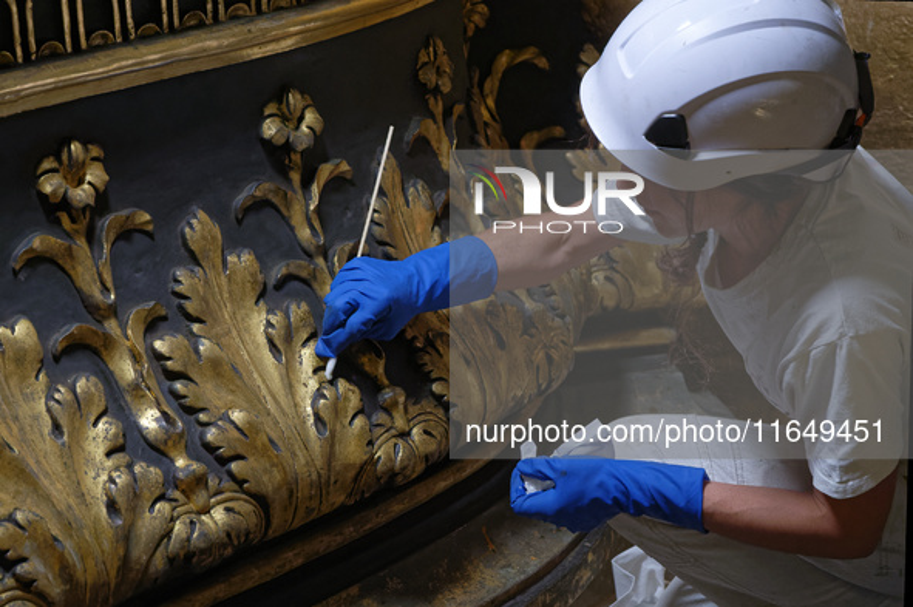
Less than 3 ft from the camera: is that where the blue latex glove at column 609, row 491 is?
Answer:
no
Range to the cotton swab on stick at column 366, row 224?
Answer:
I'd say 6.5 ft.
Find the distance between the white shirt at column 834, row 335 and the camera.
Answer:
The white shirt at column 834, row 335 sits about 5.6 ft away.
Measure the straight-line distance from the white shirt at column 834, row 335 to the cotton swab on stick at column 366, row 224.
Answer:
My estimate is 1.8 ft.
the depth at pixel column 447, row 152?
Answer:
Depth: 6.9 ft.
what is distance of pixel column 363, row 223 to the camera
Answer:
It's 6.5 ft away.
